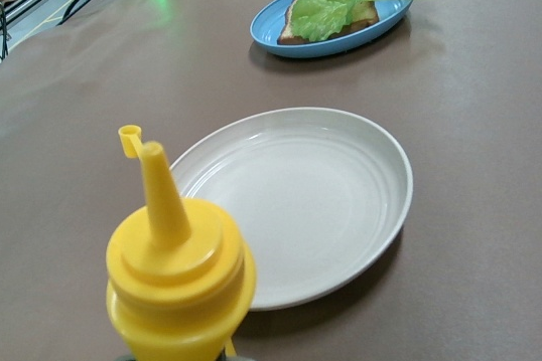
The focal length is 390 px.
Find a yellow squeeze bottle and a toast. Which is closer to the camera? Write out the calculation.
Yellow squeeze bottle: pixel (177, 256), depth: about 10.3 cm
Toast: pixel (366, 8), depth: about 44.5 cm
Comparison: 10.3 < 44.5
Answer: yellow squeeze bottle
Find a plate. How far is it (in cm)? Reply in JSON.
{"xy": [312, 181], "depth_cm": 31.1}
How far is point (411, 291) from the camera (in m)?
0.231
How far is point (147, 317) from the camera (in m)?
0.103
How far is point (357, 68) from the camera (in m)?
0.413
